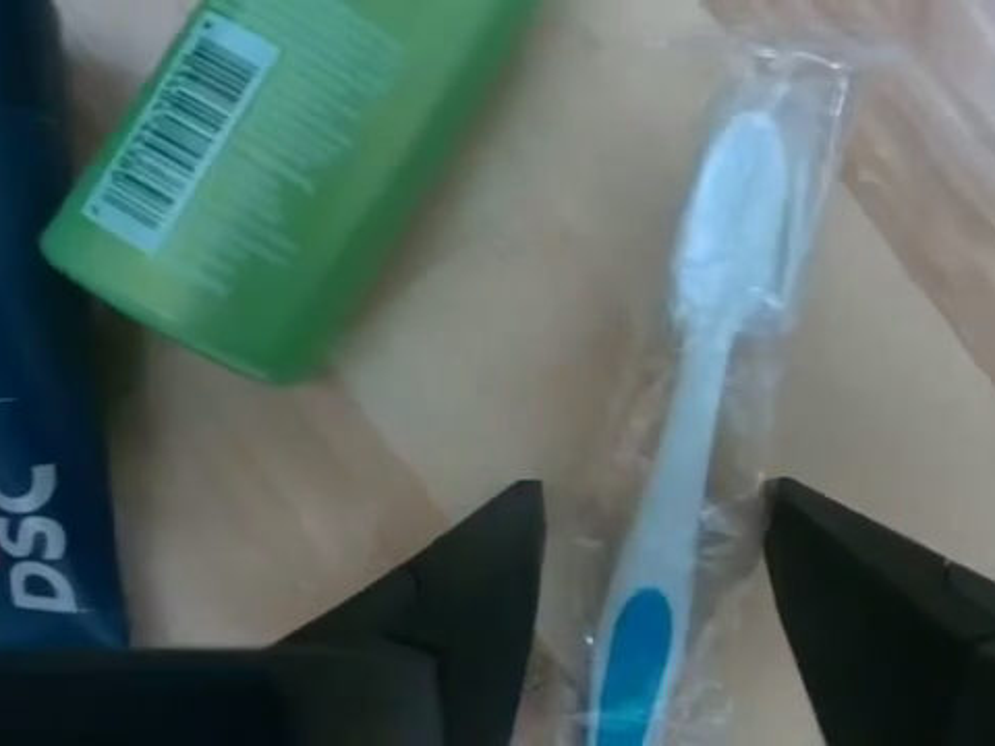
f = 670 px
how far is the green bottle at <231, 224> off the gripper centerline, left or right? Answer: For the green bottle at <231, 224>: 5.7 cm to the left.
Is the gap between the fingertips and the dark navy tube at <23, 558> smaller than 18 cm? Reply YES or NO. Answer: YES
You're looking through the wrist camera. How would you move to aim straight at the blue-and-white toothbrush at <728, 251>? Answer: Correction is 0.8 cm to the right and 4.0 cm up.
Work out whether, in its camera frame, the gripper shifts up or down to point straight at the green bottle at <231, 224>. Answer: It has to go up to point at the green bottle at <231, 224>.
